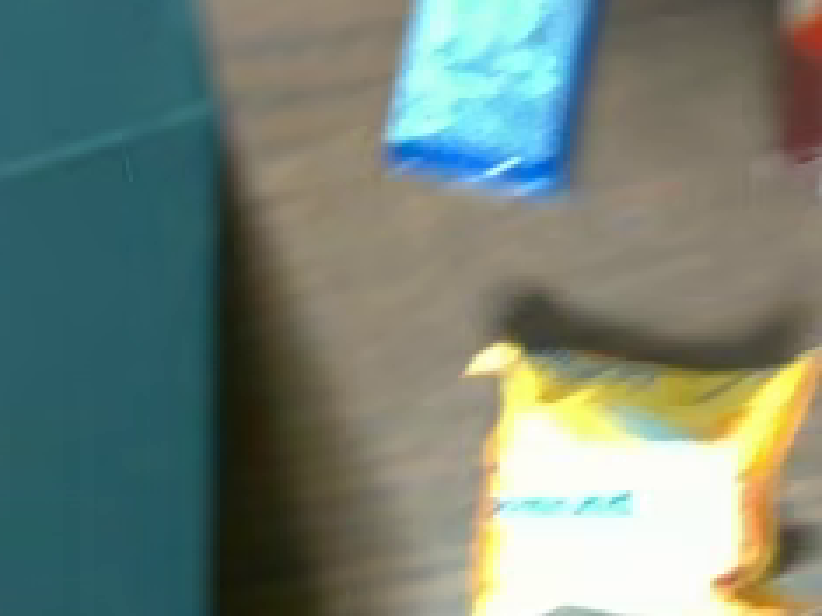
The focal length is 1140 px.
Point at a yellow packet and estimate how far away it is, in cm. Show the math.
Position in the image: (634, 449)
Endpoints: (485, 484), (779, 480)
Size in the image = sqrt((779 - 485)**2 + (484 - 480)**2) = 294 px
Actual size ~ 6.1 cm
Distance from the camera = focal length * actual size / size in the image = 1140 * 6.1 / 294 = 23.7 cm
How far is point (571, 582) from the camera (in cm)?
23.7
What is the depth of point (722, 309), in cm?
25.5
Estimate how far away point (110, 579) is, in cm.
22.1
